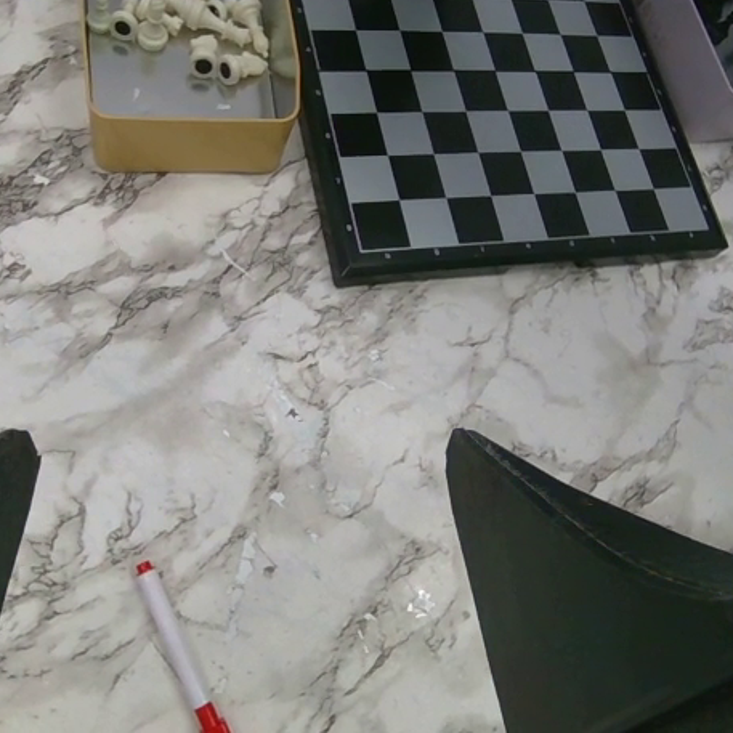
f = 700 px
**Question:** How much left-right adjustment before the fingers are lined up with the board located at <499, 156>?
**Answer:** Right: 15.7 cm

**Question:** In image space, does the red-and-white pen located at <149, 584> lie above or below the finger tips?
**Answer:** Below

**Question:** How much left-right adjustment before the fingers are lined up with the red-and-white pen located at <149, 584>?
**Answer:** Left: 5.1 cm

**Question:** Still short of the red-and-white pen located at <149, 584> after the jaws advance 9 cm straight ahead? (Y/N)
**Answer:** N

